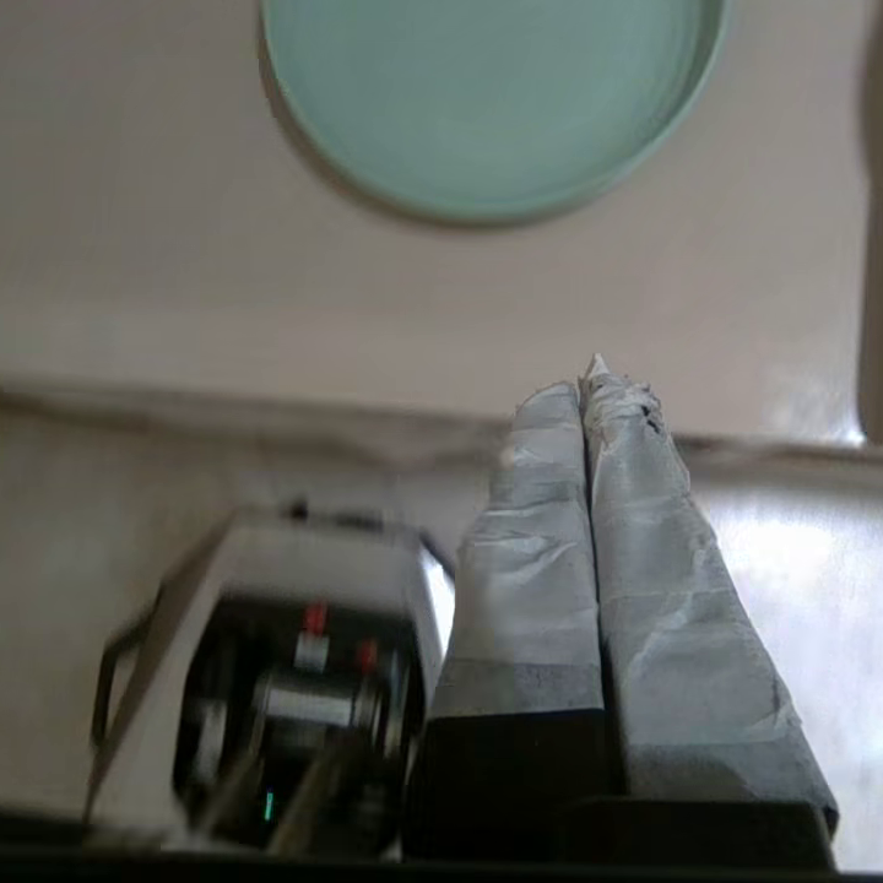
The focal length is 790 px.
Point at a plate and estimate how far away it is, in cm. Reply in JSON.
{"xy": [491, 98], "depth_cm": 35.3}
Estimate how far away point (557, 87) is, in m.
0.350
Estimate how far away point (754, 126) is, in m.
0.346
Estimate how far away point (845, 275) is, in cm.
34.0
